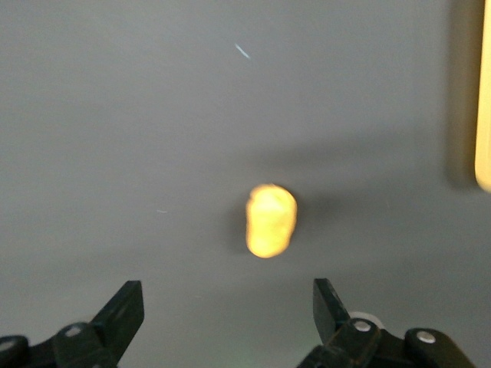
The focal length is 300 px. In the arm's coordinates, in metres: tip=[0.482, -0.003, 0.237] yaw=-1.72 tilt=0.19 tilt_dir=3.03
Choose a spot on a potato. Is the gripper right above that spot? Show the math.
Potato: pixel (271, 219)
Where the gripper would land: (238, 186)
Gap right in the picture ≈ 0.040 m
Gap up in the picture ≈ -0.027 m
Picture right, in the arm's axes = (cos(yaw), sin(yaw)) = (cos(-1.72), sin(-1.72)) = (-0.149, -0.989)
Picture up, in the arm's axes = (-sin(yaw), cos(yaw)) = (0.989, -0.149)
Move = gap right × picture right + gap up × picture up = 0.040 × (-0.149, -0.989) + (-0.027) × (0.989, -0.149) = (-0.033, -0.036) m
Target = tip + move = (0.482, -0.003) + (-0.033, -0.036) = (0.449, -0.039) m
Distance to move = √((-0.033)² + (-0.036)²) = 0.049 m
Lined up (within 0.02 m)? 0.049 ≥ 0.02, so no
